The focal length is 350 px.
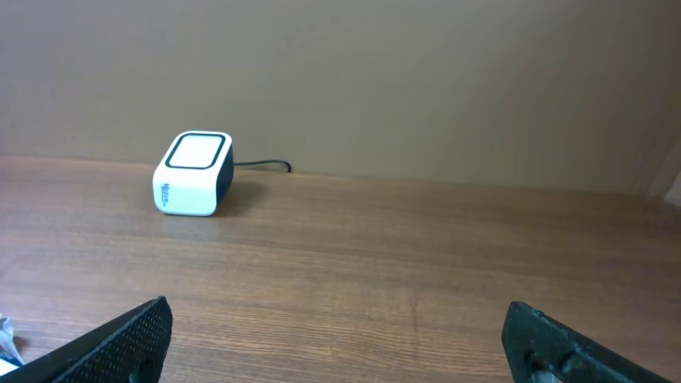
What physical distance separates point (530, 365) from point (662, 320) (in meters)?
0.393

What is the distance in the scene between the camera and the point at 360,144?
23.91 inches

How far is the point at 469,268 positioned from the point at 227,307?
0.898ft

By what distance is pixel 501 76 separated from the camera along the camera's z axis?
1.781 ft

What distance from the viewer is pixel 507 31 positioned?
0.514m

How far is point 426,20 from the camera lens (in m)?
0.515

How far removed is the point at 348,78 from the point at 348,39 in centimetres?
5.8

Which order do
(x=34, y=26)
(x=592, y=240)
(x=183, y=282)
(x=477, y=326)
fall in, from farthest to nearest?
(x=34, y=26)
(x=592, y=240)
(x=183, y=282)
(x=477, y=326)

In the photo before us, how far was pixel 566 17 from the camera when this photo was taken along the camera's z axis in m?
0.501

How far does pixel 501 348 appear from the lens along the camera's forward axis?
12.00 inches

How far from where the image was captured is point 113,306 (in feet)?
1.082

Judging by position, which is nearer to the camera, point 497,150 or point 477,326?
point 477,326

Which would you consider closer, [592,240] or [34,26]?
[592,240]

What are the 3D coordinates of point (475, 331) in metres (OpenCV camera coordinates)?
(0.129, 0.132, 0.321)

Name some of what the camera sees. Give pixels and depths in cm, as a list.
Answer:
- scanner [194,173]: 47.0 cm

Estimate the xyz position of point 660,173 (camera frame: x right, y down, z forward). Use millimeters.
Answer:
(560, -28, 593)

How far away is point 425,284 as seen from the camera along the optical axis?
0.377m

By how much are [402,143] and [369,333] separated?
1.204 ft
